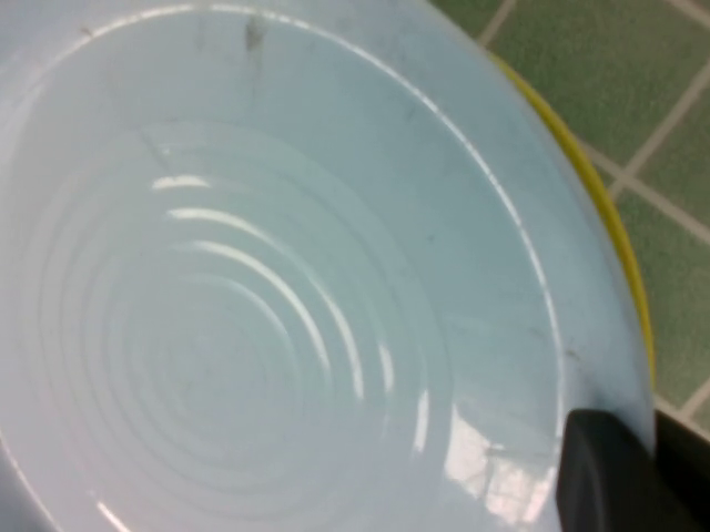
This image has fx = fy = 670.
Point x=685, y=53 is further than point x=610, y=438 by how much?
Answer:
0.084 m
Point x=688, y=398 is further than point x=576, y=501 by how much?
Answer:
0.088 m
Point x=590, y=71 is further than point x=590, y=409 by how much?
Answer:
0.074 m
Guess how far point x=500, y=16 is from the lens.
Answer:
0.192 m
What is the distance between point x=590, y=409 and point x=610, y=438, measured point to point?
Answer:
0.016 m
